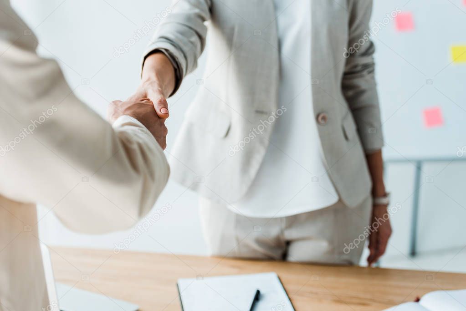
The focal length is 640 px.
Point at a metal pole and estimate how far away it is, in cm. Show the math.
Pixel: (416, 208)
Endpoints: (412, 256), (420, 160)
Size in the image = sqrt((420 - 412)**2 + (256 - 160)**2) = 96 px
True size ~ 41.6 cm
Distance from the camera = focal length * true size / size in the image = 640 * 41.6 / 96 = 277.3 cm
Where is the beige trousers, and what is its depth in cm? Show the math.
Pixel: (287, 233)
Endpoints: (203, 232), (366, 236)
Size in the image = sqrt((366 - 203)**2 + (236 - 232)**2) = 163 px
True size ~ 35.4 cm
Distance from the camera = focal length * true size / size in the image = 640 * 35.4 / 163 = 139.0 cm
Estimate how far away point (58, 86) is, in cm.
80.8
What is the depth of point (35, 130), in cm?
79.5
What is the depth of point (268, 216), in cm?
136.6
